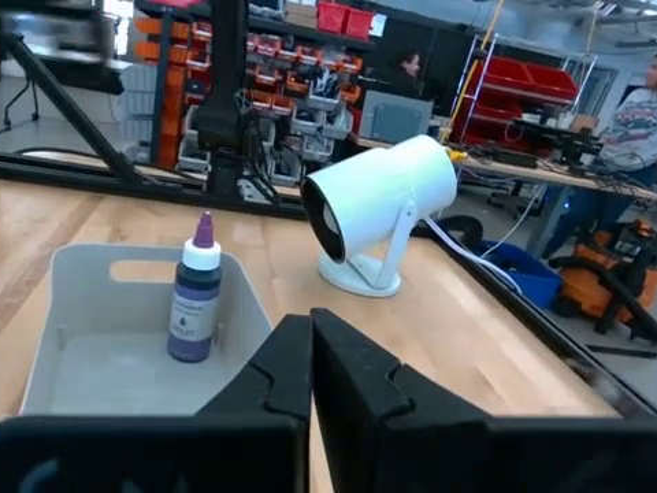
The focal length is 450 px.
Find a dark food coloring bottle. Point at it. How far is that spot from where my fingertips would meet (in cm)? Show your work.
Where the fingertips would meet: at (309, 324), depth ≈ 10.9 cm
Dark food coloring bottle: at (199, 271), depth ≈ 31.9 cm
Ahead = object depth − fingertip depth = 31.9 − 10.9 = 21.0 cm
Right of the fingertips ≈ -5.8 cm
Down from the fingertips ≈ -0.2 cm
Distance = √(ahead² + right² + down²) = √(21.0² + (-5.8)² + (-0.2)²) = 21.8 cm
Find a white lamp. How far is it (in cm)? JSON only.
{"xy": [381, 191], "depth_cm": 46.5}
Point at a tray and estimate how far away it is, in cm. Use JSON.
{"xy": [107, 374], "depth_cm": 32.2}
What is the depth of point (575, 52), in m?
4.24
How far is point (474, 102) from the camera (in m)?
3.54
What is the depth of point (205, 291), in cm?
32.5
